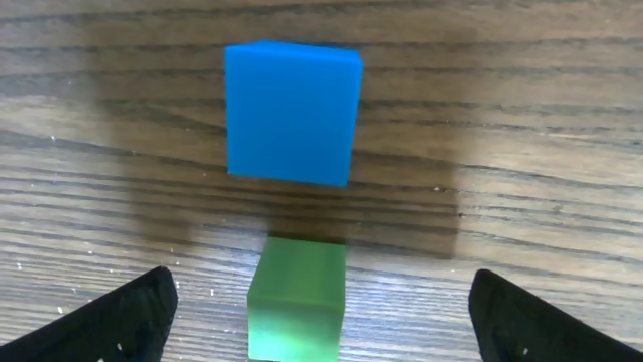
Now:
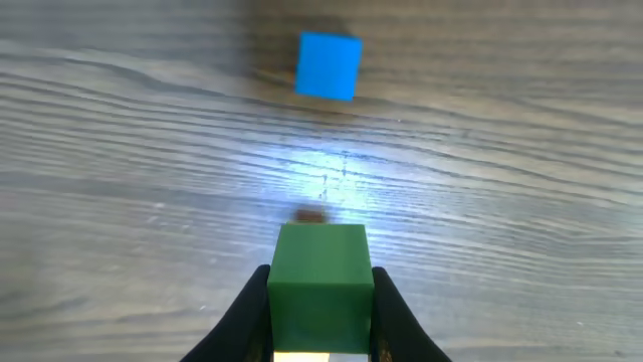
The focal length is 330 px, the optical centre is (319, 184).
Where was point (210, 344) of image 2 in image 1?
on the gripper
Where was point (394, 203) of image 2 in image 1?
[425, 311]
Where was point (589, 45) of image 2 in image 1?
out of view
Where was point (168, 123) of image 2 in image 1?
[45, 197]
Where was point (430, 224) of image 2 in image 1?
hidden
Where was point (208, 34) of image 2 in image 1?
[84, 47]
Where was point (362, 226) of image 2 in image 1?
on the gripper
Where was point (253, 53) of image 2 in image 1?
[169, 79]
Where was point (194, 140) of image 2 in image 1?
[93, 222]
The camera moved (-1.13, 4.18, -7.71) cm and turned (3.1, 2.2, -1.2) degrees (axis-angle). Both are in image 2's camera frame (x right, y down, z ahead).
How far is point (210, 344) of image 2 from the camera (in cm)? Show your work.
Match in image 1: it moves with the camera, so can't triangulate
Depth ≈ 6.4 cm
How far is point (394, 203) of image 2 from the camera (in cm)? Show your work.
Match in image 1: (425, 311)
Lens distortion: small
Without the rotation = (425, 311) rotated by (-3.1, -2.2, 1.2) degrees = (411, 332)
Shift in y = 332 - 203 = 129 px
Pixels from centre = 332 - 184 = 148 px
Depth = (focal length * move down - pixels from centre * move ahead) / shift = (330 * 4.18 - 148 * (-7.71)) / 129 = (1379.4 - (-1141.08)) / 129 = 2520.48 / 129 = 19.5 cm
